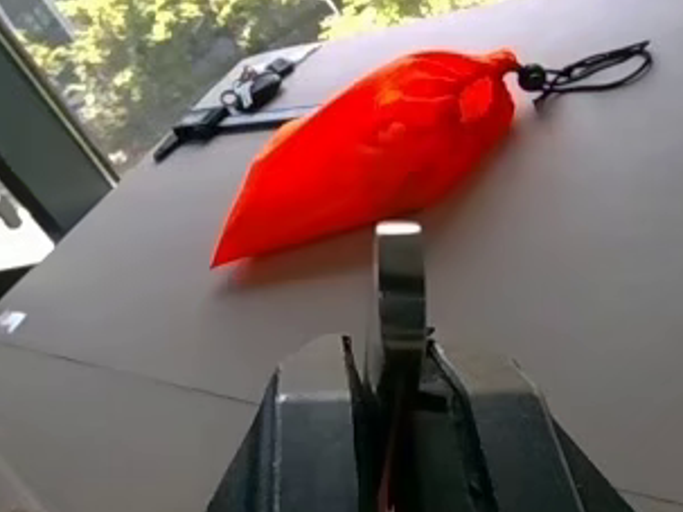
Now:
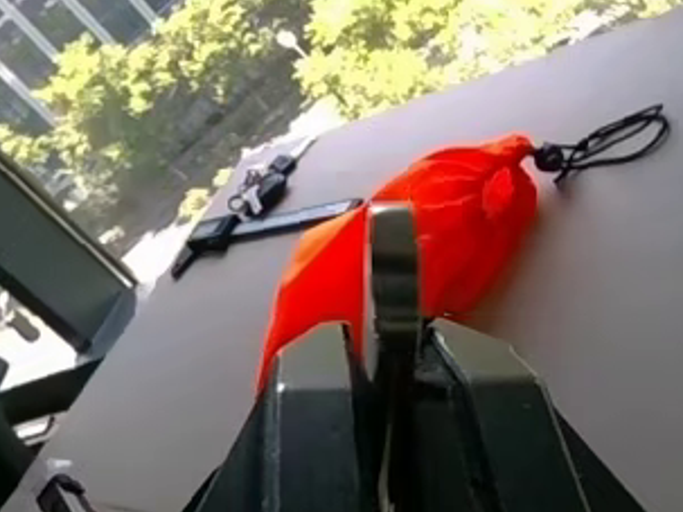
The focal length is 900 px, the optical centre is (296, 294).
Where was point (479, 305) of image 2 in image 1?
[442, 200]
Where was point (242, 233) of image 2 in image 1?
[229, 125]
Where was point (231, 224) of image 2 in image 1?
[219, 115]
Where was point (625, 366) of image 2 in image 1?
[562, 260]
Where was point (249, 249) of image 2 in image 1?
[233, 140]
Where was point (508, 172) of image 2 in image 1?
[489, 83]
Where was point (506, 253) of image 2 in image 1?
[474, 161]
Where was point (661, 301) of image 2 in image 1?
[609, 208]
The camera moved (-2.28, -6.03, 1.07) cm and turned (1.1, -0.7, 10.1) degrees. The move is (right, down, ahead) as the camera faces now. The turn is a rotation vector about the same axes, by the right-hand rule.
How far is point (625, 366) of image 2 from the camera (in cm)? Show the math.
Match in image 1: (562, 260)
Lens distortion: small
Without the rotation = (562, 260) rotated by (-1.1, 0.7, -10.1) degrees = (565, 230)
Shift in y = 230 - 366 = -136 px
Pixels from centre = 230 - 294 = -64 px
Depth = (focal length * move down - pixels from centre * move ahead) / shift = (900 * (-6.03) - (-64) * 1.07) / (-136) = (-5427 - (-68.48)) / (-136) = -5358.52 / (-136) = 39.4 cm
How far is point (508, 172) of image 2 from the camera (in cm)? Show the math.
Match in image 1: (489, 83)
Lens distortion: small
Without the rotation = (489, 83) rotated by (-1.1, 0.7, -10.1) degrees = (461, 69)
Shift in y = 69 - 172 = -103 px
Pixels from centre = 69 - 294 = -225 px
Depth = (focal length * move down - pixels from centre * move ahead) / shift = (900 * (-6.03) - (-225) * 1.07) / (-103) = (-5427 - (-240.75)) / (-103) = -5186.25 / (-103) = 50.4 cm
